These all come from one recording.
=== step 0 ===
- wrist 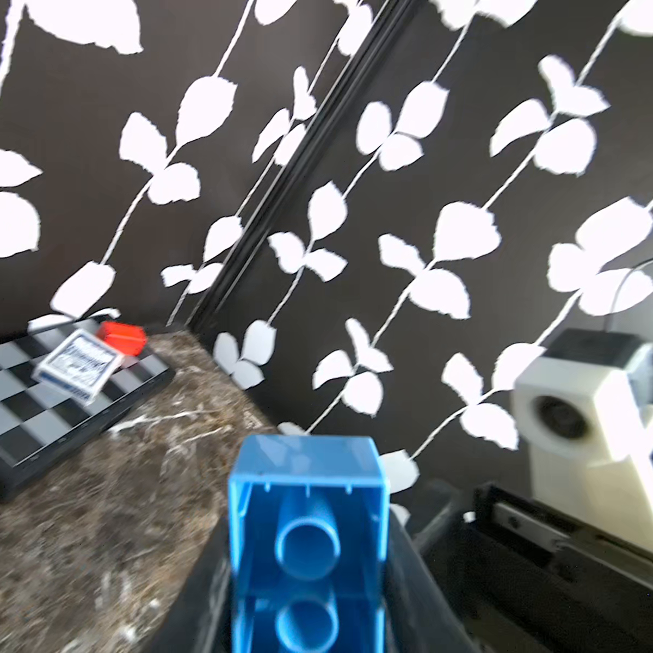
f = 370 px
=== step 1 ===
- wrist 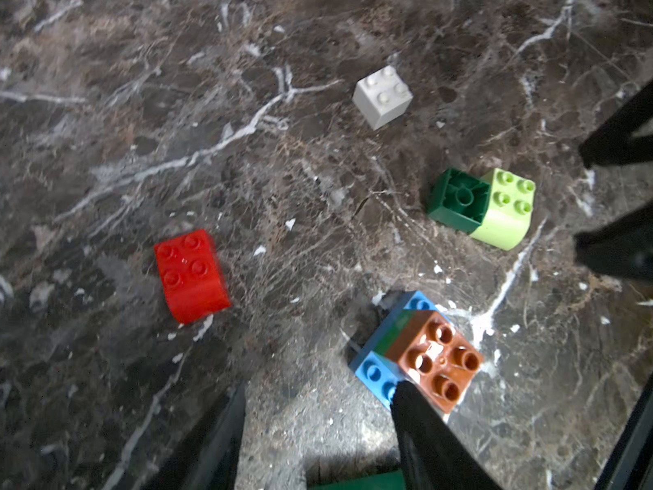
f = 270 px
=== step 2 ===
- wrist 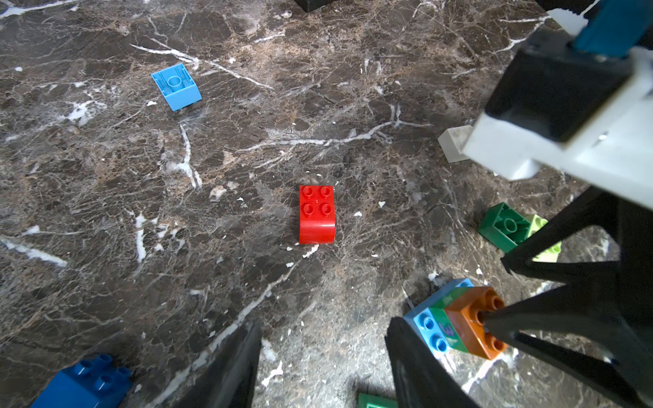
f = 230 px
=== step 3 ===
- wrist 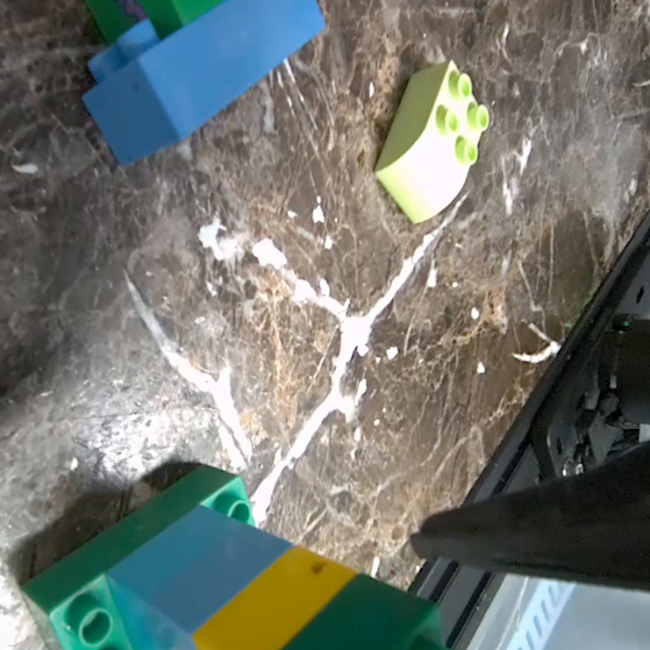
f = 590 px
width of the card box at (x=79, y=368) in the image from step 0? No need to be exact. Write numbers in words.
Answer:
seven centimetres
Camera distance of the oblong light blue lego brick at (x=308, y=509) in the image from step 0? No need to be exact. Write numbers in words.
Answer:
seven centimetres
